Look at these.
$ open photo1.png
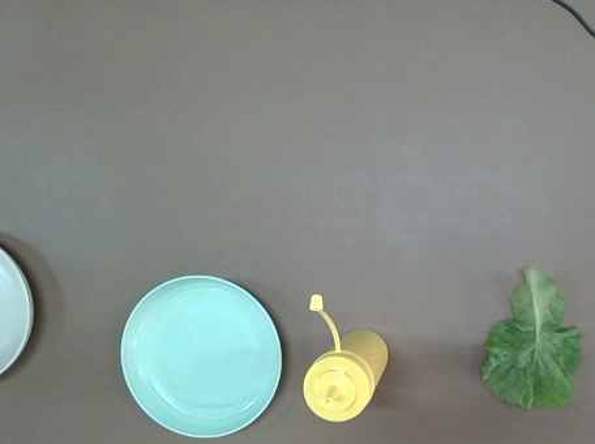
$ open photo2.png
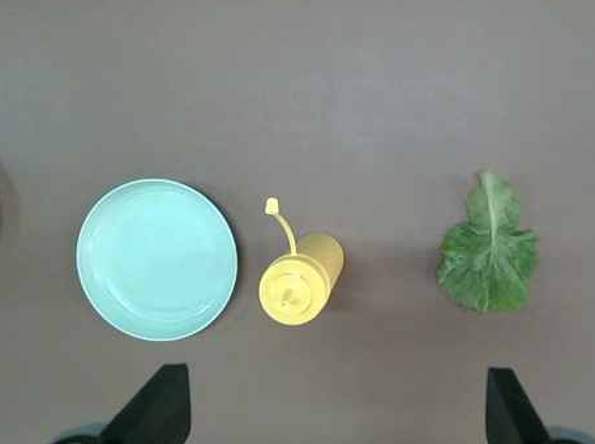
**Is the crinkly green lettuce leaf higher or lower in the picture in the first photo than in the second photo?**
Lower

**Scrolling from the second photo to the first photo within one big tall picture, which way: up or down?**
Up

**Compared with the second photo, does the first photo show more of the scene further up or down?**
Up

